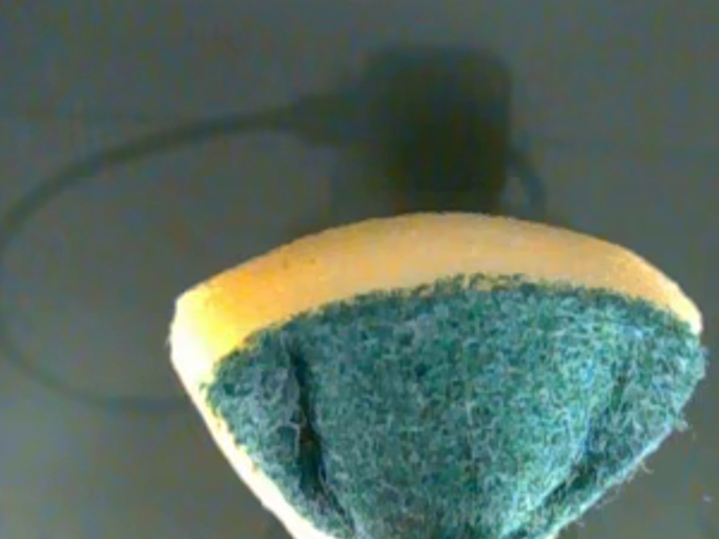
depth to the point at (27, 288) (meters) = 0.124
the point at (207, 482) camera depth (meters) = 0.128
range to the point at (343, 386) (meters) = 0.078
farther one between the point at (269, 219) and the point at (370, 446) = point at (269, 219)
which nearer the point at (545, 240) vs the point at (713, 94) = point at (545, 240)
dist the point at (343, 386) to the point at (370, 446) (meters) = 0.007
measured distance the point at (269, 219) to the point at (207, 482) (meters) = 0.044
